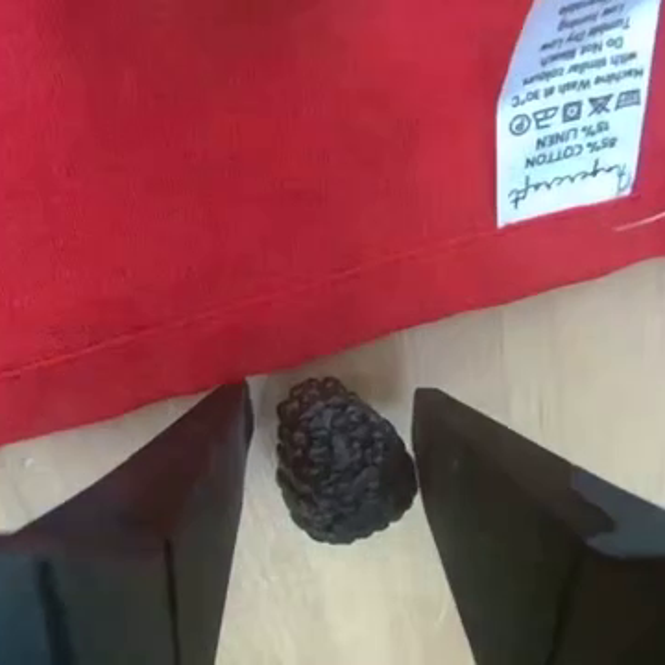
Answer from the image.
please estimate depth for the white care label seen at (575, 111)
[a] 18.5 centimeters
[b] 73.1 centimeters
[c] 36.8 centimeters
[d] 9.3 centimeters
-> [d] 9.3 centimeters
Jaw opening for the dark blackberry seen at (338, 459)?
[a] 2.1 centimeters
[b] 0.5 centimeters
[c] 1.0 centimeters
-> [a] 2.1 centimeters
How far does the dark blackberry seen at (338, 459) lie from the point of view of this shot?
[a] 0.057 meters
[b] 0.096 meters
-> [b] 0.096 meters
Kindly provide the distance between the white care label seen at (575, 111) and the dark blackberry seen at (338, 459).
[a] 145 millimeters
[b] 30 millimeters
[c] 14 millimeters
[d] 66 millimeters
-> [d] 66 millimeters
